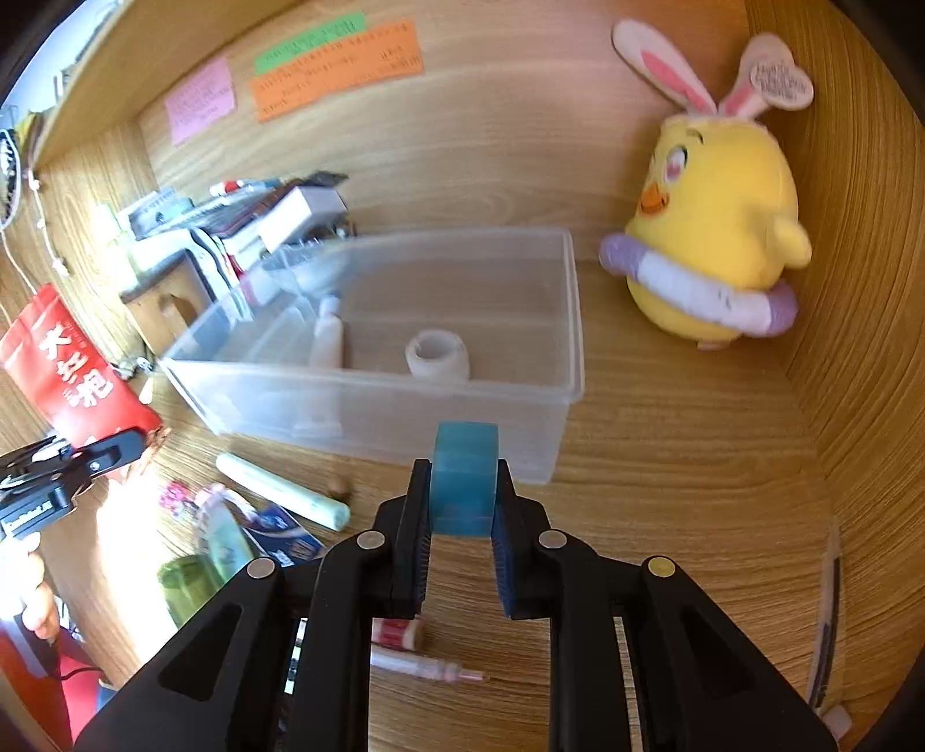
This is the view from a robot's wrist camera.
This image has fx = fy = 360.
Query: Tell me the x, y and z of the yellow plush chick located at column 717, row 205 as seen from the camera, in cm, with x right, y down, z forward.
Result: (15.2, -10.4, 14.6)
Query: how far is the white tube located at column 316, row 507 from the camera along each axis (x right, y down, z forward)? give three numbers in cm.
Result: (-7.3, 6.4, 16.9)
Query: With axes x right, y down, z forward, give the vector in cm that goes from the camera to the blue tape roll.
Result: (0.2, 2.4, 9.5)
